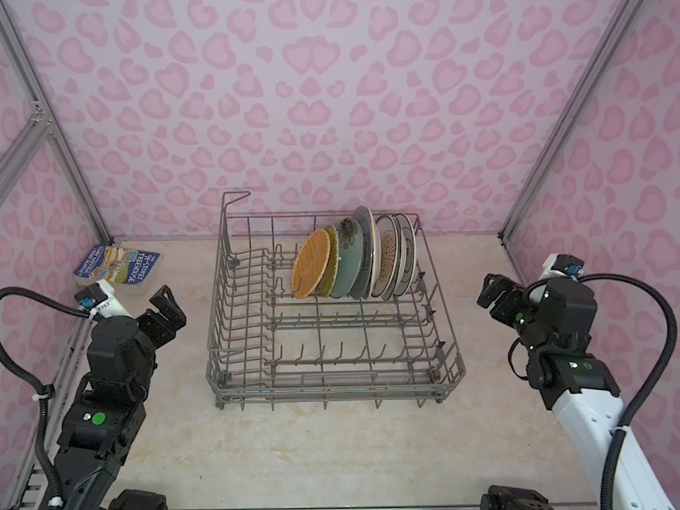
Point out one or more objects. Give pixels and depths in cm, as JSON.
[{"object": "grey metal frame post", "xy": [47, 114], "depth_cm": 93.0}, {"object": "colourful book", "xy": [116, 266], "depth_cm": 113.1}]
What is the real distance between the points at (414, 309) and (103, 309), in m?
0.71
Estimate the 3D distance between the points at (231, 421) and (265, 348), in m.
0.17
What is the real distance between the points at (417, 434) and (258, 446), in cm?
32.8
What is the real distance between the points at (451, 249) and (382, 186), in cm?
27.9
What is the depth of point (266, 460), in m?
0.84
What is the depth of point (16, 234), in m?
0.89
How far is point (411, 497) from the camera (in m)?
0.79
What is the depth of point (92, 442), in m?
0.49
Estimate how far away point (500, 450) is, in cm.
83.6
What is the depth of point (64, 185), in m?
1.05
